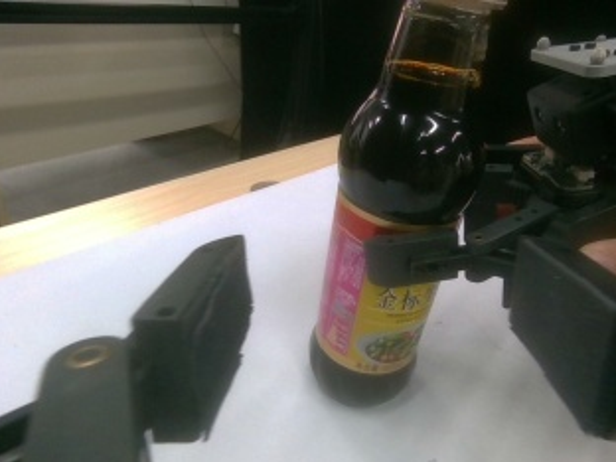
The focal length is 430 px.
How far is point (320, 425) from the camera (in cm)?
24.2
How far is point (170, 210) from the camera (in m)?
0.443
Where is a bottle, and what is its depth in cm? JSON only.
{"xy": [411, 166], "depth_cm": 16.7}
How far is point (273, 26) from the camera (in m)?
1.311
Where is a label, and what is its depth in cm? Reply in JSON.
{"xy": [372, 316], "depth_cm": 20.8}
